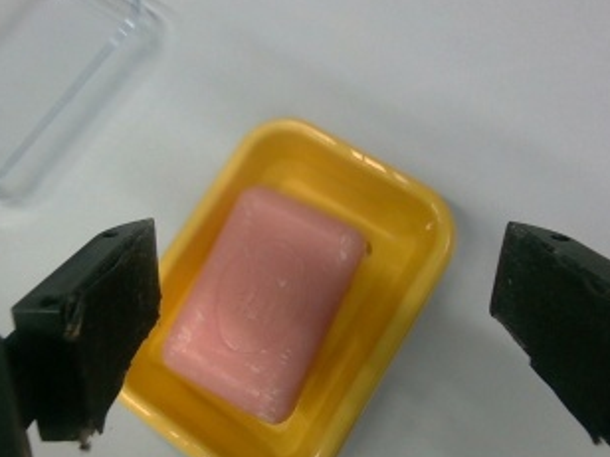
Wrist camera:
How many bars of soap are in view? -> One bar
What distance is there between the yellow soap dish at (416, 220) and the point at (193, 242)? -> About 9.0 centimeters apart.
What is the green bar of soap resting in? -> The bar of soap is pink, not green, and it is resting in a yellow dish.
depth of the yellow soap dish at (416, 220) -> Around 17.5 centimeters.
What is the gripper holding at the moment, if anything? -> The gripper is not holding anything; its jaws are open.
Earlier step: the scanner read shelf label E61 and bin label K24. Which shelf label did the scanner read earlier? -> E61
